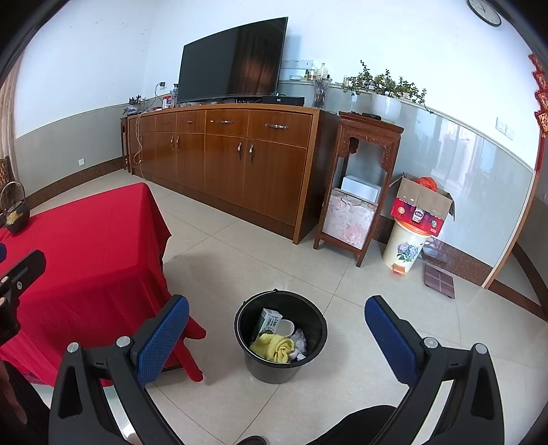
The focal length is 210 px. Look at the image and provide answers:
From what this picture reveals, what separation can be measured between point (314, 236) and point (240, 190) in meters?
0.562

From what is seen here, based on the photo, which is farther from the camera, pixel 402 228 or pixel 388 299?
pixel 402 228

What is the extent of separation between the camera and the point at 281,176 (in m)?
1.119

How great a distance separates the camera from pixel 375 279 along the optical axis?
1050 mm

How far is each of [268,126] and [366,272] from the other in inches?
38.19

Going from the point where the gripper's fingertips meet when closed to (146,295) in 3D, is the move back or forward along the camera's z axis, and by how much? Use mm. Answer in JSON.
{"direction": "forward", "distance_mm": 216}

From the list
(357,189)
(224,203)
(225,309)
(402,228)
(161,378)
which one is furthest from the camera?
(224,203)

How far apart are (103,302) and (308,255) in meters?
1.022

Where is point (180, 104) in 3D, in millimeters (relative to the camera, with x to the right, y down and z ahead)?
(-951, -1292, 1619)

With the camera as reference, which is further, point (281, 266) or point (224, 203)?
point (224, 203)

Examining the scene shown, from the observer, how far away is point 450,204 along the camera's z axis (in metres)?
0.784

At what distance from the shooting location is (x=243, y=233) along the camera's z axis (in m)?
1.290

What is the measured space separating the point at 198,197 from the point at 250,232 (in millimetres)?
611

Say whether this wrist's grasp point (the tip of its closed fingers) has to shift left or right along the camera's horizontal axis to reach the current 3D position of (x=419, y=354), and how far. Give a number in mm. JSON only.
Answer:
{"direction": "right", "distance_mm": 54}

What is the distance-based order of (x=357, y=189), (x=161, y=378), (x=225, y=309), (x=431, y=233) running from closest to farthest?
(x=161, y=378) < (x=225, y=309) < (x=431, y=233) < (x=357, y=189)

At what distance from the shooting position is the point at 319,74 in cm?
108.4

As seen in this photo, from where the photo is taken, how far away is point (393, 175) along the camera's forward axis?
1.163m

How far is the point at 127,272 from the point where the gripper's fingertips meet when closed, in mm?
333

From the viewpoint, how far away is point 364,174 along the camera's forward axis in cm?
125.2

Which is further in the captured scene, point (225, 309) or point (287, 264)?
point (287, 264)

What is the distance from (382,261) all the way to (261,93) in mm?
1374

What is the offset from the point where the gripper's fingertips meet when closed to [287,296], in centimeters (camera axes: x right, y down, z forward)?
(3.0, 14.3, 47.4)

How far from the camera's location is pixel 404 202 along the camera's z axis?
0.952 meters

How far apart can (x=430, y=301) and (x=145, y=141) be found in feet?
8.891

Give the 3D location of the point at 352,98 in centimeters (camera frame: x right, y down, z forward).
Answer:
(48.0, -87.7, 106.5)

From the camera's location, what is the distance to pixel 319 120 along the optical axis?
88.9 cm

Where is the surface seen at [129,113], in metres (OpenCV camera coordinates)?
(-1.946, -1.616, 1.906)
